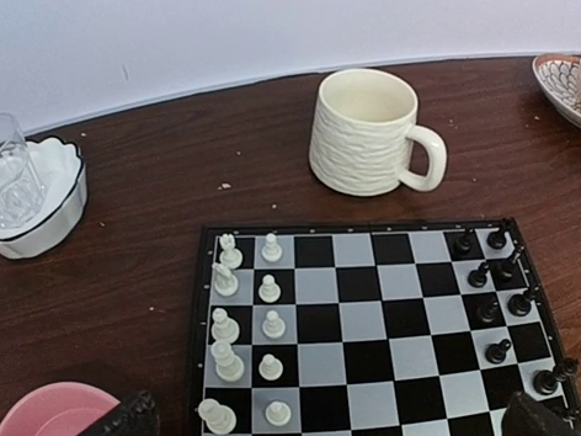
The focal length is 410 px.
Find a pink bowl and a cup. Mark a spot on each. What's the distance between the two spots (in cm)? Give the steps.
Pink bowl: at (58, 410), depth: about 22.5 cm
Cup: at (363, 133), depth: about 33.9 cm
Offset across the image: about 30.0 cm
Depth offset = 33.9 - 22.5 = 11.4 cm
Straight-line distance = sqrt(offset across the image^2 + depth offset^2) = sqrt(30.0^2 + 11.4^2) = 32.1 cm
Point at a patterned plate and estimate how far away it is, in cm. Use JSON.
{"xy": [555, 72], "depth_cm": 56.2}
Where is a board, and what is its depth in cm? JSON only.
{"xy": [396, 398], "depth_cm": 25.3}
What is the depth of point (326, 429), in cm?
23.8
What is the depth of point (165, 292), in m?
0.31
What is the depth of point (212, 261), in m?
0.32
